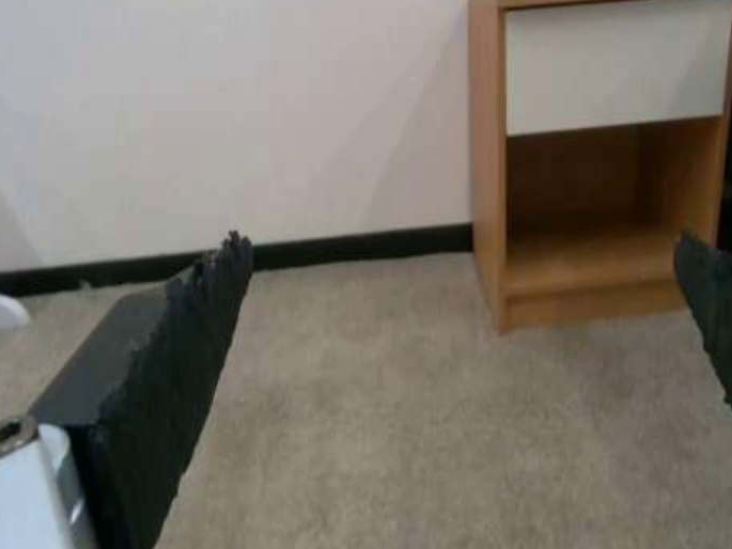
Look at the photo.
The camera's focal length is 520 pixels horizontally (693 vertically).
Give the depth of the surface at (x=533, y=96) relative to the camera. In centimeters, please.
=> about 76.0 centimeters
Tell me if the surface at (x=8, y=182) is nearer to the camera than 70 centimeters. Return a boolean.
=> false
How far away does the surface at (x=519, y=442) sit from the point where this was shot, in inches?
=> about 27.3 inches
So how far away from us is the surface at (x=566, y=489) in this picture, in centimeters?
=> about 62.1 centimeters
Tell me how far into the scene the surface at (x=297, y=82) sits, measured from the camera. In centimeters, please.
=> about 107.4 centimeters
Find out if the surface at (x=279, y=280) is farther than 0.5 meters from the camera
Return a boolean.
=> true
